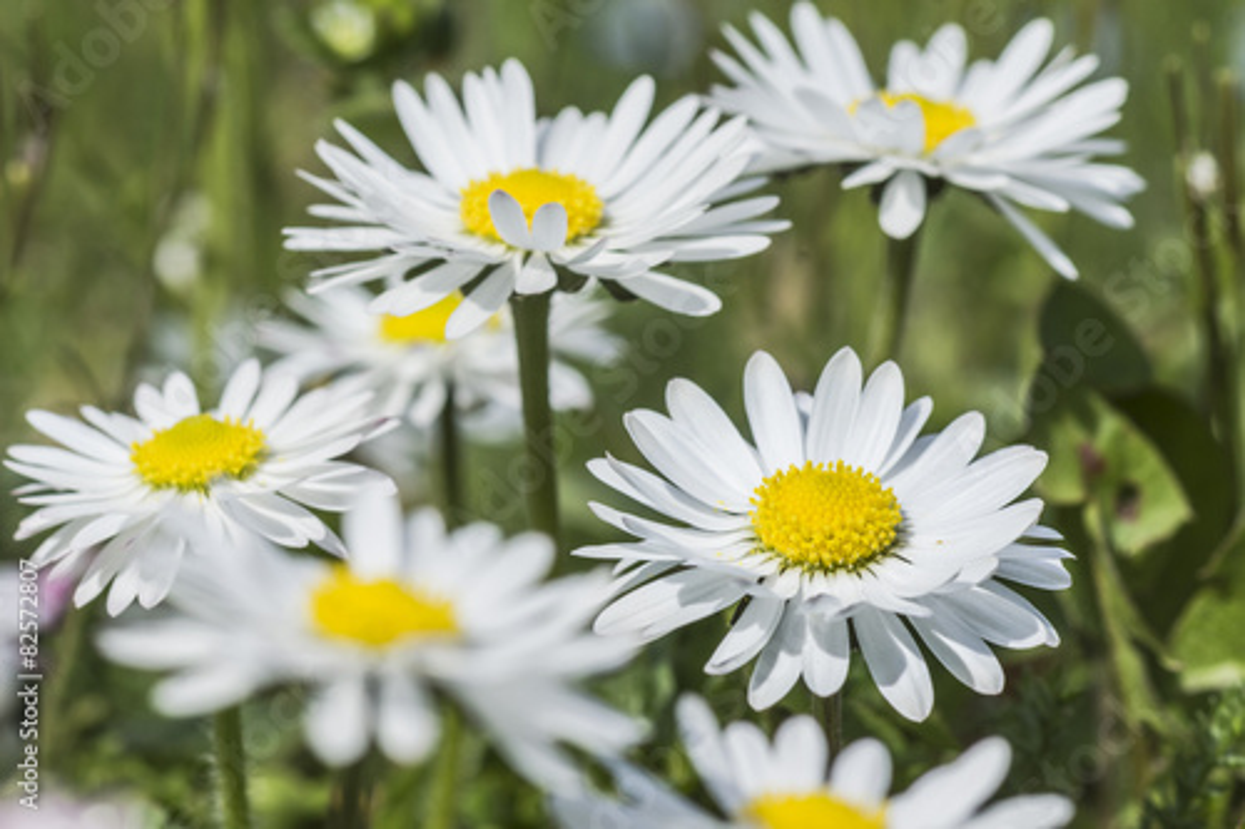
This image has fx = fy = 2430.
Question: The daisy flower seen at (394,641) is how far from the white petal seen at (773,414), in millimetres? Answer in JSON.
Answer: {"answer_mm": 44}

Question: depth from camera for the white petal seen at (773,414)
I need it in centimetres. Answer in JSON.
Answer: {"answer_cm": 13.8}

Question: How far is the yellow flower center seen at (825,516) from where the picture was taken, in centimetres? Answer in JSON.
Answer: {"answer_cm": 12.9}

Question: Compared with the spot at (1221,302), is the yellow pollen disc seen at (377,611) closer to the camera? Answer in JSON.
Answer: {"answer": true}

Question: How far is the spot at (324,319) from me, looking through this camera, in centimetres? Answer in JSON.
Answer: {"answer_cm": 19.0}

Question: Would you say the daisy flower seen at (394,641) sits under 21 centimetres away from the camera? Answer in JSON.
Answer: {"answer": true}

